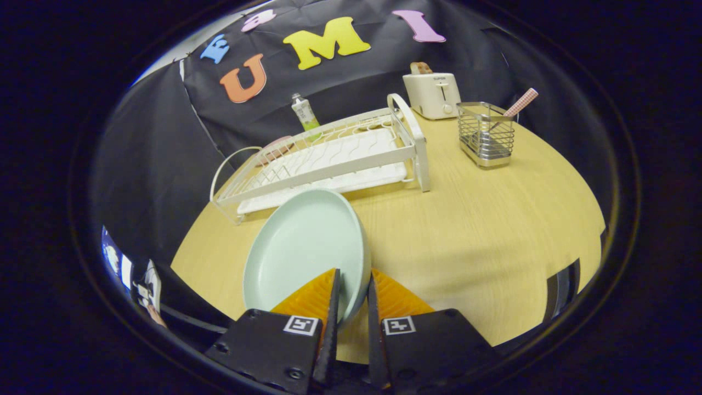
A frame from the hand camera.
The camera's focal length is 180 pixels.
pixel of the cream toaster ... (x=431, y=94)
